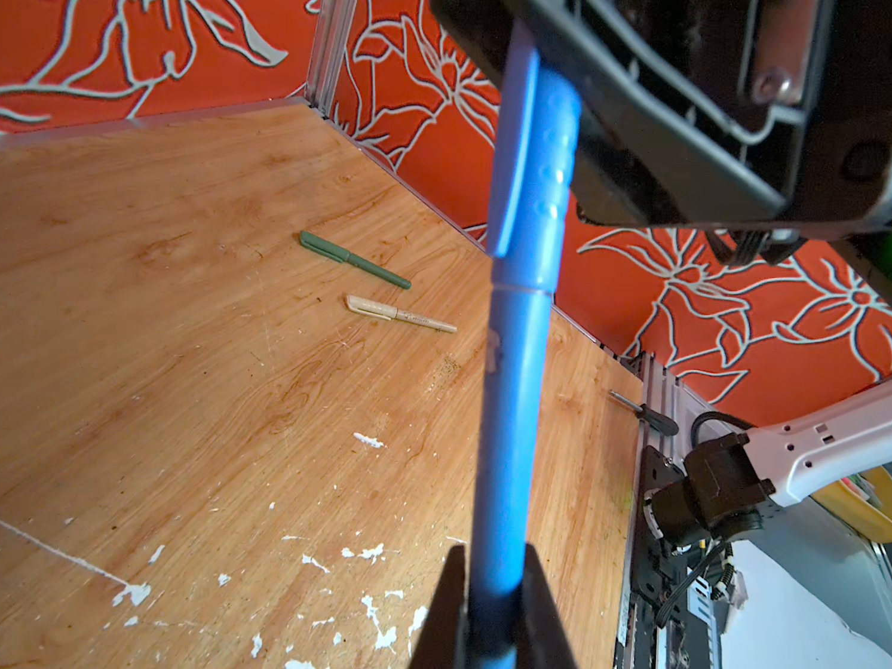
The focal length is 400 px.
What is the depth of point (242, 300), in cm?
39.4
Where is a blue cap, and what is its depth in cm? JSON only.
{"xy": [533, 176], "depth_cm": 7.2}
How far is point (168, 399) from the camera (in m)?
0.31
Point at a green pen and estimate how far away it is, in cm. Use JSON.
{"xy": [355, 260], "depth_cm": 49.5}
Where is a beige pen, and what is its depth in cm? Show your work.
Pixel: (400, 313)
Edge pixels: (344, 301), (454, 332)
Size in pixels = √((454 - 344)² + (332 - 301)²) = 114 px
Actual size ≈ 13.6 cm
Distance = focal length · actual size / size in pixels = 400 · 13.6 / 114 = 47.7 cm
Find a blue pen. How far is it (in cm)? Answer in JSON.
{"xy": [512, 425], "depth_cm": 7.5}
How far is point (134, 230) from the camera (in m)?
0.38
